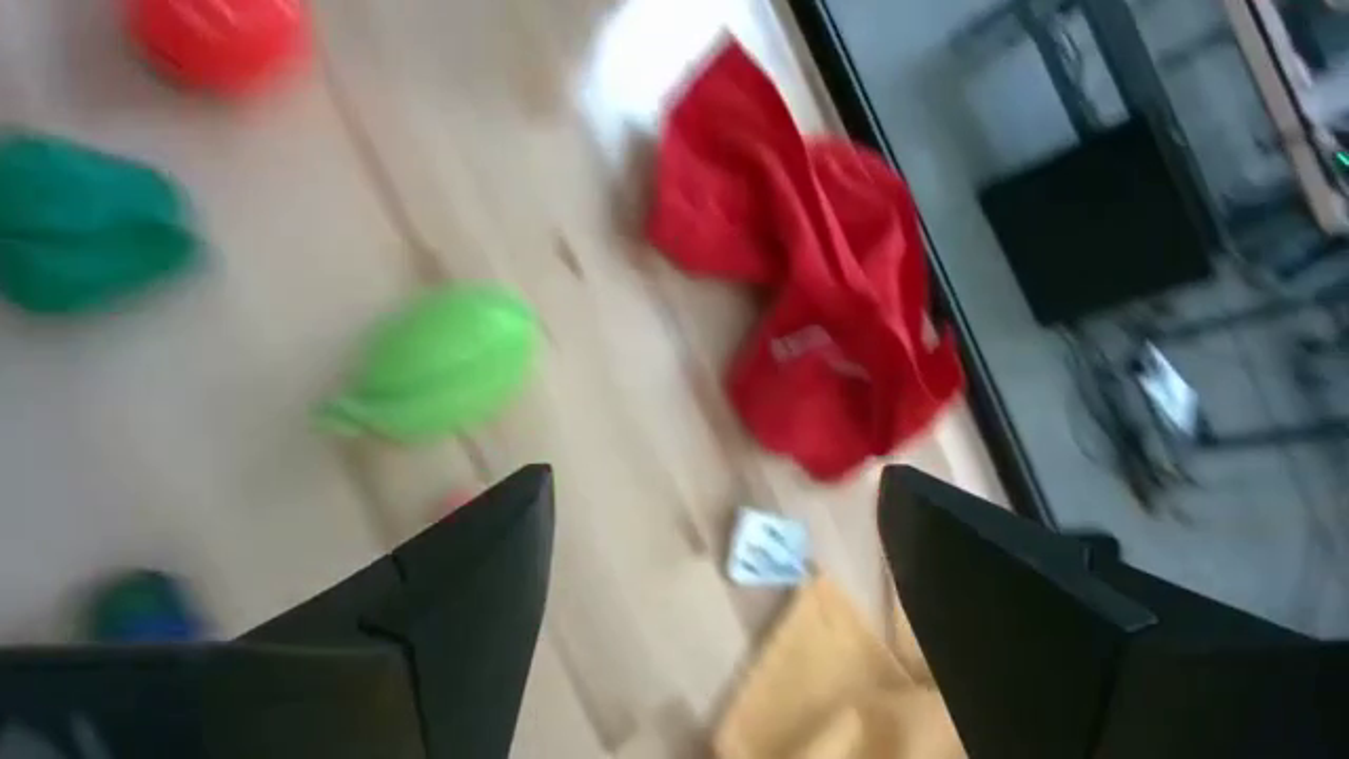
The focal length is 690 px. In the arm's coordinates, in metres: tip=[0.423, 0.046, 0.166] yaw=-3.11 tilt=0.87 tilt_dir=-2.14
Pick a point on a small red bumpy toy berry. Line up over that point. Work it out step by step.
Small red bumpy toy berry: at (222, 45)
Where the gripper would land: (426, 555)
Gap right in the image ≈ -0.094 m
Gap up in the image ≈ 0.157 m
Image right, in the arm's axes = (cos(yaw), sin(yaw)) = (cos(-3.11), sin(-3.11)) = (-1.000, -0.032)
Image up, in the arm's axes = (-sin(yaw), cos(yaw)) = (0.032, -1.000)
Move = gap right * image right + gap up * image up = -0.094 * (-1.000, -0.032) + 0.157 * (0.032, -1.000) = (0.099, -0.154) m
Goal = tip + move = (0.423, 0.046) + (0.099, -0.154) = (0.522, -0.108) m
Length of the move = sqrt(0.099^2 + (-0.154)^2) = 0.183 m
Lined up before moving (within 0.02 m)? 0.183 >= 0.02, so no
